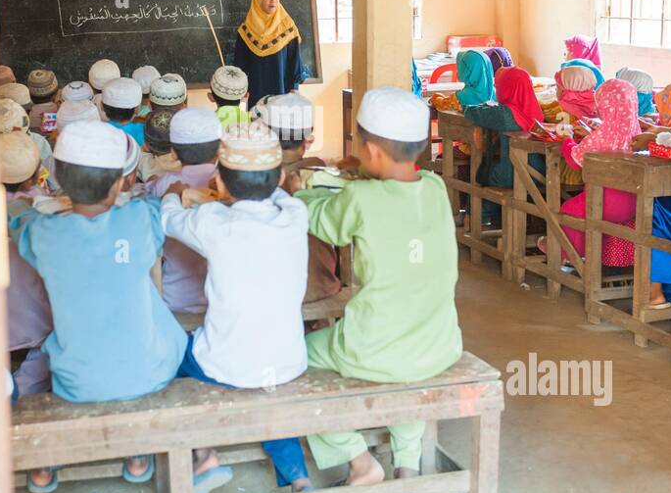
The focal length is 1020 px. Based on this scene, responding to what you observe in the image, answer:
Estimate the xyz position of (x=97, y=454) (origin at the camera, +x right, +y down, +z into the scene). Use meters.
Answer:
(-0.53, 0.46, 2.28)

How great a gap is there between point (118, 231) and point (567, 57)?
733 centimetres

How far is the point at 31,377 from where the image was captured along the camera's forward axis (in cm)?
268

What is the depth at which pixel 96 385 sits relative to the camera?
2.36 metres

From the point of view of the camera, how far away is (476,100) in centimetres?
577

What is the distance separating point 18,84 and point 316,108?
4451mm

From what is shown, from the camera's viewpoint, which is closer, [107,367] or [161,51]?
[107,367]

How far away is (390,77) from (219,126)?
0.99m

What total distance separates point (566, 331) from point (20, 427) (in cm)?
273

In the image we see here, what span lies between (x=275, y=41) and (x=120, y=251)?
3978 millimetres

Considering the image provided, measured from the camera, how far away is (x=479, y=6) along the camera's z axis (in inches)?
393

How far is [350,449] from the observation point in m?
2.70

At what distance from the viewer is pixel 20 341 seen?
2716mm

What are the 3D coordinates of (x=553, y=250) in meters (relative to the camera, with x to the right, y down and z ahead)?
(1.01, 0.01, 4.87)

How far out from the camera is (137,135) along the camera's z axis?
4.30m

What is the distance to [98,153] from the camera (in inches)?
94.4

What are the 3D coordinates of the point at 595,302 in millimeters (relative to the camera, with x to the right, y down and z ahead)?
(1103, 233, 4480)

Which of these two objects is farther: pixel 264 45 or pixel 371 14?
pixel 264 45

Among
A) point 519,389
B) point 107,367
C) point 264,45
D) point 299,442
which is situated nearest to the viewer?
point 107,367

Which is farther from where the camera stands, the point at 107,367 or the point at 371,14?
the point at 371,14

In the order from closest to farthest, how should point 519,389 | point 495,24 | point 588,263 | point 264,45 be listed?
1. point 519,389
2. point 588,263
3. point 264,45
4. point 495,24

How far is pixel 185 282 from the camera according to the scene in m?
3.13

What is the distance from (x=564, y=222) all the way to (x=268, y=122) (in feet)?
5.68
